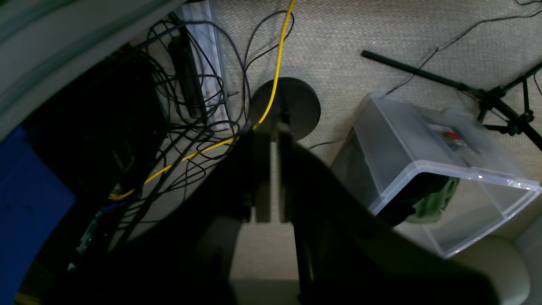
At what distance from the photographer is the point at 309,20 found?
54.1cm

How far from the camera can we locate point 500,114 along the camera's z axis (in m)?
0.710

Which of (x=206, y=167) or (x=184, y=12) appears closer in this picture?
(x=184, y=12)

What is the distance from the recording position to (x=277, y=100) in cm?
65.6

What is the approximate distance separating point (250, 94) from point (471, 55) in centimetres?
60.1

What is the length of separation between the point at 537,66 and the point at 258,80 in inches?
30.40

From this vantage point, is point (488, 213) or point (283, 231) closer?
point (488, 213)

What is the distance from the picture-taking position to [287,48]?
1.912 feet

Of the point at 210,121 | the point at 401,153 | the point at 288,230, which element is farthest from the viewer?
the point at 288,230

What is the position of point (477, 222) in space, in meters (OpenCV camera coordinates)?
(0.631, 0.214, 0.704)

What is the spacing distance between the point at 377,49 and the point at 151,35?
1.829ft

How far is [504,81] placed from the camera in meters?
0.662

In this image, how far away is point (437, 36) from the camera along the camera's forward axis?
57.5 cm

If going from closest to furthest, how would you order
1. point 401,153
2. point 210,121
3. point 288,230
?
point 401,153, point 210,121, point 288,230

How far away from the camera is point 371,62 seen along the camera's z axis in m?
0.614

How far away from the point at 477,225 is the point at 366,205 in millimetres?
403

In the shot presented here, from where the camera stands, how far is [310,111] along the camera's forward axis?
683mm

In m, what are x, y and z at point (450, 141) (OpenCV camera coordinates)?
(0.446, -0.028, 0.575)

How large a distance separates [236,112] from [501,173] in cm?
67.2

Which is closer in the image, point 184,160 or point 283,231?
point 184,160

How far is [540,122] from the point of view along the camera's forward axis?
2.495 feet

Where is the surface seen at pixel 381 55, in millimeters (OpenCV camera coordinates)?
(286, -252, 601)

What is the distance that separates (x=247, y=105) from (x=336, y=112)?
0.899 ft
